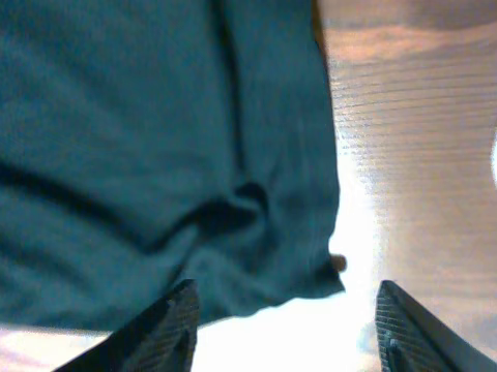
Q: Quick check: fingertips to the black cloth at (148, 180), along the approach axis, how far? Give it in centimeters. Roughly is fine.
A: Roughly 12 cm
Q: How much do the fingers need to go left or right to get in line with the black cloth? Give it in centimeters. Roughly is fine.
A: 9 cm left
